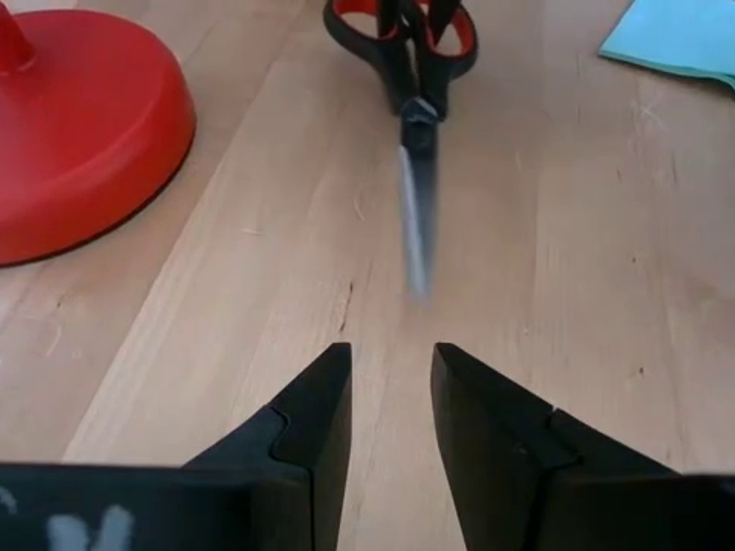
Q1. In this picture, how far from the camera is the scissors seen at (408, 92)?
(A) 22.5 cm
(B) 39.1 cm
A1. (A)

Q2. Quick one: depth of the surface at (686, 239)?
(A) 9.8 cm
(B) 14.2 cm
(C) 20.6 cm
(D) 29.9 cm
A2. (C)

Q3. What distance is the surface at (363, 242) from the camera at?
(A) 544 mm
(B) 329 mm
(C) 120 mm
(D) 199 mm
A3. (D)

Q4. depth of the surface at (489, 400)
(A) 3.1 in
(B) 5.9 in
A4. (A)

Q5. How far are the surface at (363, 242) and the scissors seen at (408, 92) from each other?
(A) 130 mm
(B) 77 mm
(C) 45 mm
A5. (B)

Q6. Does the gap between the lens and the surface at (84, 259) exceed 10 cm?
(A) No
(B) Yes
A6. (B)

